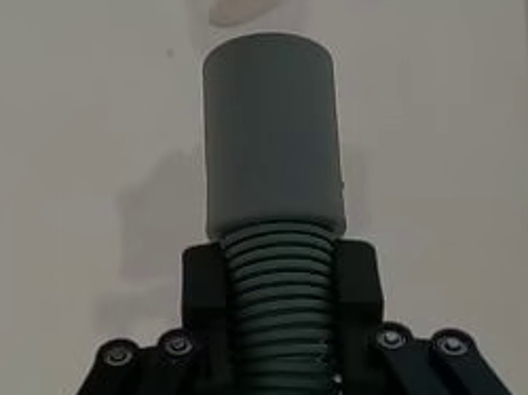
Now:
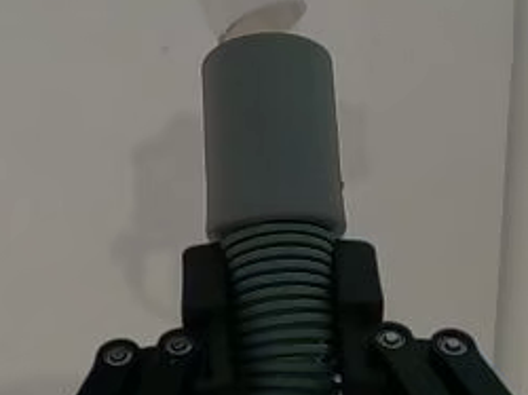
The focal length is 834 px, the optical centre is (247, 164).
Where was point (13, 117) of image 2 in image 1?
[11, 141]
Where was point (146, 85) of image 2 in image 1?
[148, 98]
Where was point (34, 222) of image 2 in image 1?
[41, 250]
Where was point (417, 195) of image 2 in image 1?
[440, 192]
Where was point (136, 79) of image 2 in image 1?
[136, 92]
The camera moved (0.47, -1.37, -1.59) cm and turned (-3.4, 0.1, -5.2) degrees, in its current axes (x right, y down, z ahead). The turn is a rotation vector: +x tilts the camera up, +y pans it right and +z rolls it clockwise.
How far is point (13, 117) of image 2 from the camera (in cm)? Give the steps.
In image 1: (11, 141)
Lens distortion: small
Corrected for the turn = (11, 141) rotated by (3.4, -0.1, 5.2) degrees = (14, 70)
Parallax in y = 70 - 117 = -47 px
Pixels from centre = 70 - 164 = -94 px
Depth = (focal length * move down - pixels from centre * move ahead) / parallax = (834 * (-1.37) - (-94) * (-1.59)) / (-47) = (-1142.58 - 149.46) / (-47) = -1292.04 / (-47) = 27.5 cm
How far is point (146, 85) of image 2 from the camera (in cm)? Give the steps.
In image 1: (148, 98)
Lens distortion: small
Corrected for the turn = (148, 98) rotated by (3.4, -0.1, 5.2) degrees = (155, 39)
Parallax in y = 39 - 85 = -46 px
Pixels from centre = 39 - 164 = -125 px
Depth = (focal length * move down - pixels from centre * move ahead) / parallax = (834 * (-1.37) - (-125) * (-1.59)) / (-46) = (-1142.58 - 198.75) / (-46) = -1341.33 / (-46) = 29.2 cm
